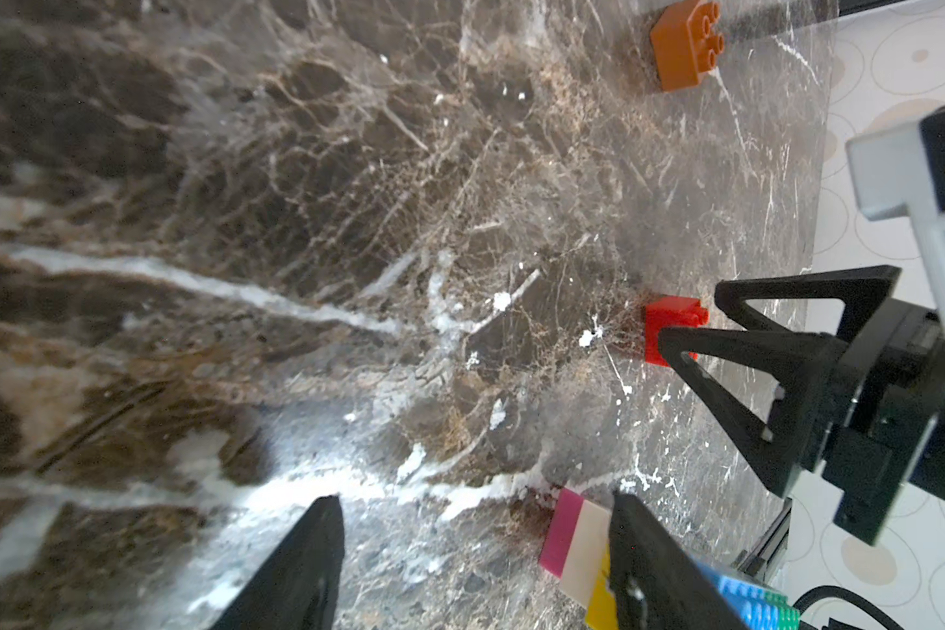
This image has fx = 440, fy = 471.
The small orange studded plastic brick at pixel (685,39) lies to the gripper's right.
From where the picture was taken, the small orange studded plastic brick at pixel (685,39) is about 22 cm away.
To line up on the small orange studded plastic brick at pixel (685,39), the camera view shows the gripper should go up.
